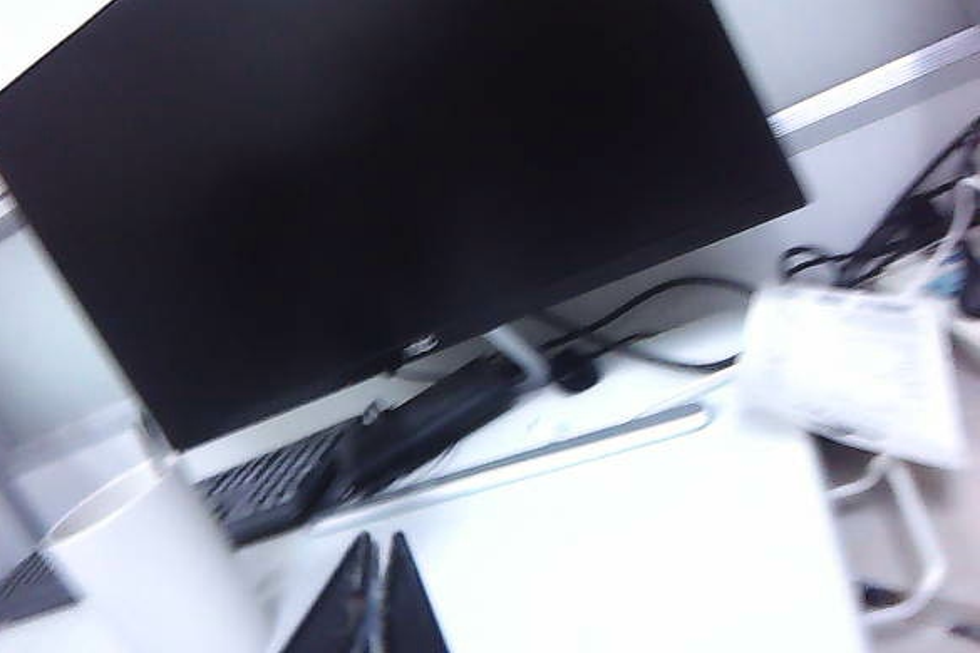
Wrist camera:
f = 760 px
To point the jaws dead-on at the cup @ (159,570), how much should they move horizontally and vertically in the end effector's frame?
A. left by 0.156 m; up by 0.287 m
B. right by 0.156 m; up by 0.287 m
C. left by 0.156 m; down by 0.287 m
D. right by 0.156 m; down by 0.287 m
C
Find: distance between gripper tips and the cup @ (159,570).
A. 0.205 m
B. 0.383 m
B
